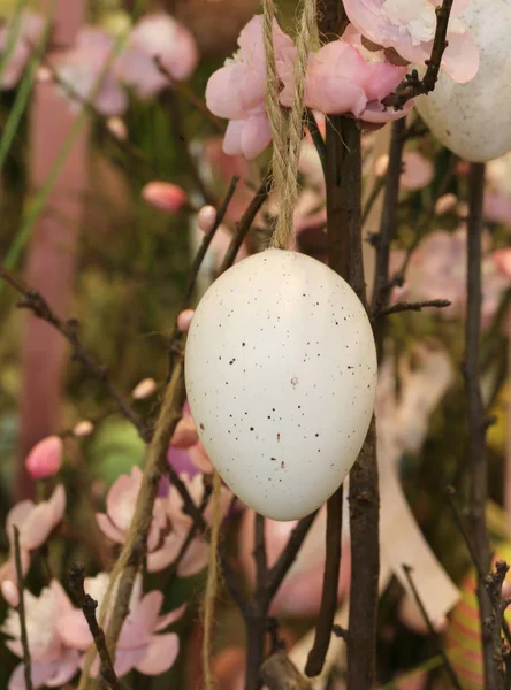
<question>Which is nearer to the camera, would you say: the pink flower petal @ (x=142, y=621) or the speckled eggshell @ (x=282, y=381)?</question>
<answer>speckled eggshell</answer>
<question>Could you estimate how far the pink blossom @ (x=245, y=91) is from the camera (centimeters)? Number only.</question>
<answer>27.4</answer>
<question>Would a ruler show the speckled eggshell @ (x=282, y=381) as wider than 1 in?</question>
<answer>Yep</answer>
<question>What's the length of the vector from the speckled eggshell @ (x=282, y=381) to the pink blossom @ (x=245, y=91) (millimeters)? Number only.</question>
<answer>65</answer>
